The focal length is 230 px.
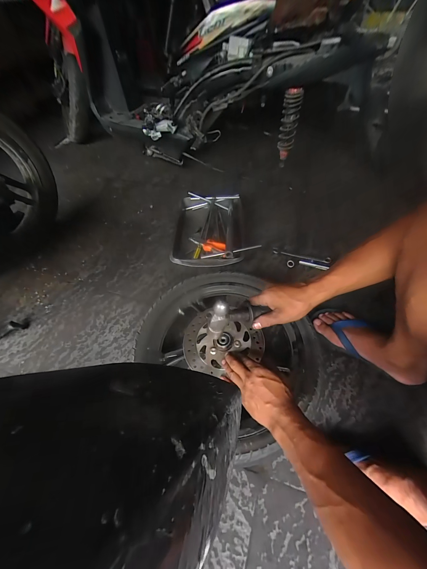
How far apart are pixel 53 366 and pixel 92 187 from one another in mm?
883

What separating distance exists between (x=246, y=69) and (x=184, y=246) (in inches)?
23.28

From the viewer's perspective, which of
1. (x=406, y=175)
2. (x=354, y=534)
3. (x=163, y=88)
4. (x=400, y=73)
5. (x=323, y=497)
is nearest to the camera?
(x=354, y=534)

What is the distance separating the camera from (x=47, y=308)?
0.703 meters

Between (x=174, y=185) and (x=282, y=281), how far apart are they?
0.645 m

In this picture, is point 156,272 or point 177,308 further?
point 156,272

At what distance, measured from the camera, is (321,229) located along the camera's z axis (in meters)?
0.822

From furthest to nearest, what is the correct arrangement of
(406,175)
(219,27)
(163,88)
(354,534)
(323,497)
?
(163,88), (219,27), (406,175), (323,497), (354,534)

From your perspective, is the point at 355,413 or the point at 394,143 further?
the point at 394,143

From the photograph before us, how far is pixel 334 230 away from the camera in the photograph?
815 mm

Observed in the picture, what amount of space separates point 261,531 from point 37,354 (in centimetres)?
65.9

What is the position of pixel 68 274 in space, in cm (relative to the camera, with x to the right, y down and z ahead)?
(-49.8, -3.5, 78.1)

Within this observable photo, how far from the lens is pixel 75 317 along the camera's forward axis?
0.681 meters

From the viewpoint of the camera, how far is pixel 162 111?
0.924 meters

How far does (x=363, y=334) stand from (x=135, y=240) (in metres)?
0.761

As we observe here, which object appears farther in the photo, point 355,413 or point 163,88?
point 163,88

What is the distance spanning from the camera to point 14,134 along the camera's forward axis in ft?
2.244

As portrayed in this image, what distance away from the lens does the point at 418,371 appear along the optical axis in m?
0.459

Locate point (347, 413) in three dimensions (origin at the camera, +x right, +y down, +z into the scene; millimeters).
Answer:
(296, 285, 501)

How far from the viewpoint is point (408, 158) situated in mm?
812

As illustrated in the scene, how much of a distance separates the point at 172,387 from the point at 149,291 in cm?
64.6

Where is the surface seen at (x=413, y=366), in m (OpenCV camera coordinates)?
(0.399, 0.164, 0.453)

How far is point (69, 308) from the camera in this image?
69.9 cm
